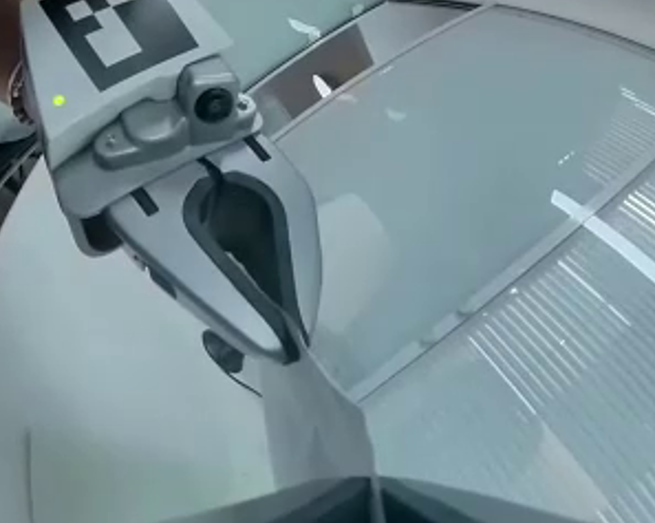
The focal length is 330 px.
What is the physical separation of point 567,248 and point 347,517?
0.635m

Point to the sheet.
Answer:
[309, 418]

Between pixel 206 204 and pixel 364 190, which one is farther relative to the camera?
pixel 364 190

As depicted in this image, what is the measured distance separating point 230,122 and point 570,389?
0.567m

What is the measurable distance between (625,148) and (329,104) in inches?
35.73

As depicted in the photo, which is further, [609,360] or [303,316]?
[609,360]

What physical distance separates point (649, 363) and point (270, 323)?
23.10 inches

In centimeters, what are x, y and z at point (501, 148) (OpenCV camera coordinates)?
(39.8, -27.6, 71.6)

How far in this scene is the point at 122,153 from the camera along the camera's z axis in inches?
5.01

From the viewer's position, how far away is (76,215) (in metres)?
0.120

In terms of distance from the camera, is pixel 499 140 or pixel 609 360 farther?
pixel 499 140

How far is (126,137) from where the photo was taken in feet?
0.424

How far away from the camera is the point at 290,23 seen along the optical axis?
163.0 cm

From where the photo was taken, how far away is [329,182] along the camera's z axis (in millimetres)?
931

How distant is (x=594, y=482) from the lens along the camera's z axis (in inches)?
13.24

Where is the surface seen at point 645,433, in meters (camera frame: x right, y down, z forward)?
(0.472, 0.242, 0.324)

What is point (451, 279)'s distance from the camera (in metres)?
0.620

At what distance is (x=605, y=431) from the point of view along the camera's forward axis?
1.183ft
